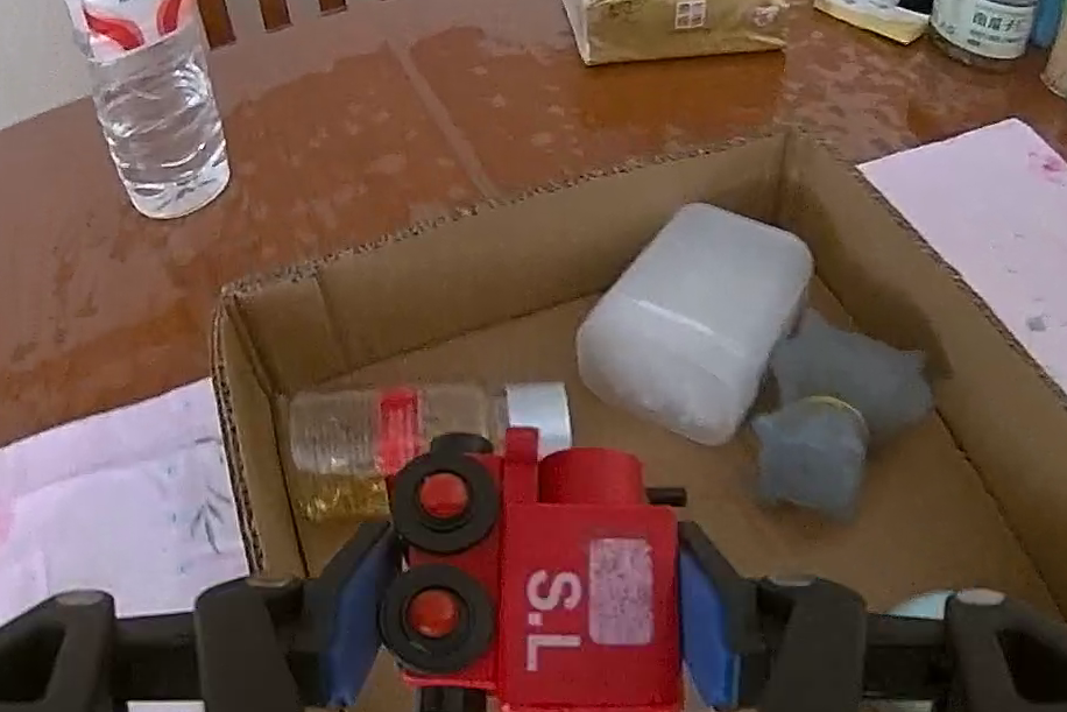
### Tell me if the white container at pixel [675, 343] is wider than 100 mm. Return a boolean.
false

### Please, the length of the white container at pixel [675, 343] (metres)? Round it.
0.09 m

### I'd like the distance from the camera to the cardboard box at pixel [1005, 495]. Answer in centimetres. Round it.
28 cm

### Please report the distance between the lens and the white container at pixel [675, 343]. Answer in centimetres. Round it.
30 cm

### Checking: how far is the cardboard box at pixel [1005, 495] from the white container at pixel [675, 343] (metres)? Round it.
0.14 m

